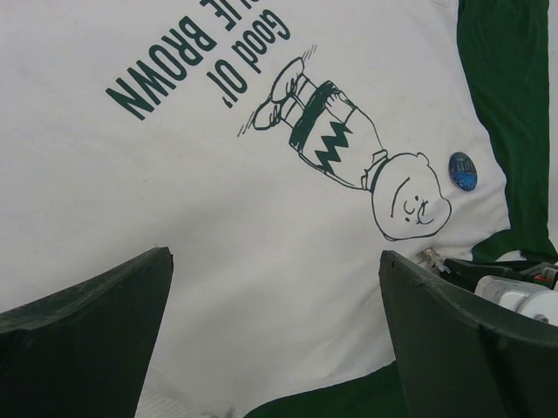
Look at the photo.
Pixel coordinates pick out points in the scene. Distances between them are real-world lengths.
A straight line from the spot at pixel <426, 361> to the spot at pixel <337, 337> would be 21.5 cm long.
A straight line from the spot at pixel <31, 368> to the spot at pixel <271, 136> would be 25.4 cm long.
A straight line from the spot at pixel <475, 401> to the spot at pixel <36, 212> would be 24.2 cm long.
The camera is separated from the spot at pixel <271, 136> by 30.5 cm.
